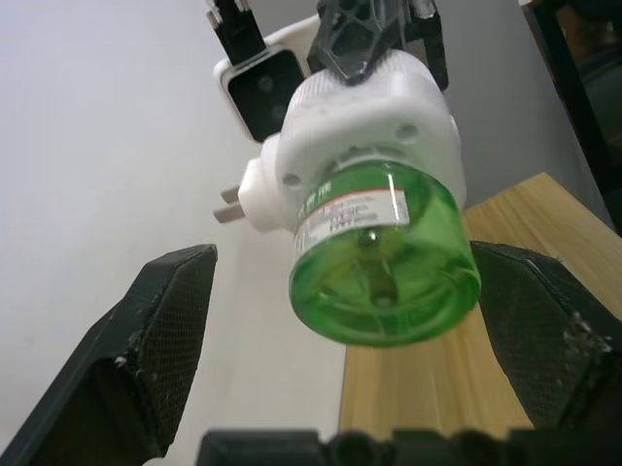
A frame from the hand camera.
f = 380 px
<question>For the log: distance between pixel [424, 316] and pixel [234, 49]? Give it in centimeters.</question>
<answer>15.5 centimeters</answer>
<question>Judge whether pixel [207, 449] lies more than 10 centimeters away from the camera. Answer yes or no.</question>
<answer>No</answer>
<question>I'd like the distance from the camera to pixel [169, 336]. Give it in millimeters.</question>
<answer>70 millimeters</answer>
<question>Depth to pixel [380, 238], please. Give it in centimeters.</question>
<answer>8.1 centimeters</answer>
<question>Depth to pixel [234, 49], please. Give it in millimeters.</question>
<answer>183 millimeters</answer>
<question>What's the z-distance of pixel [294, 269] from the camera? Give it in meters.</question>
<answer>0.088 meters</answer>
